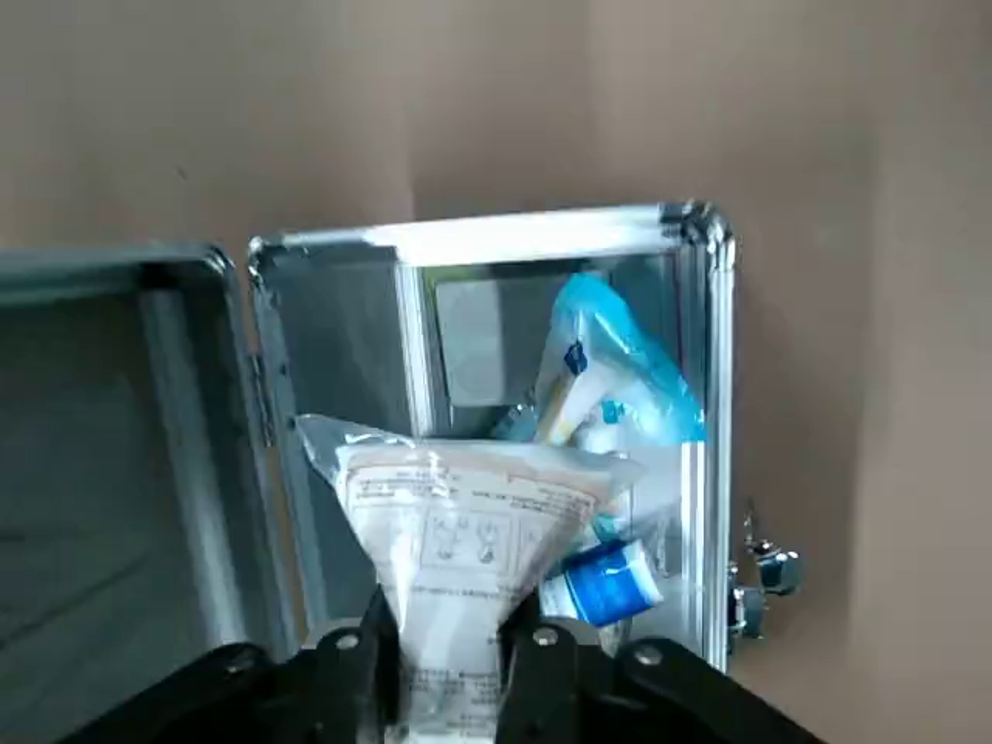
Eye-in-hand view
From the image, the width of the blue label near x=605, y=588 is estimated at 3.1 cm.
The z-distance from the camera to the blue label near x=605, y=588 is 28.8 cm.
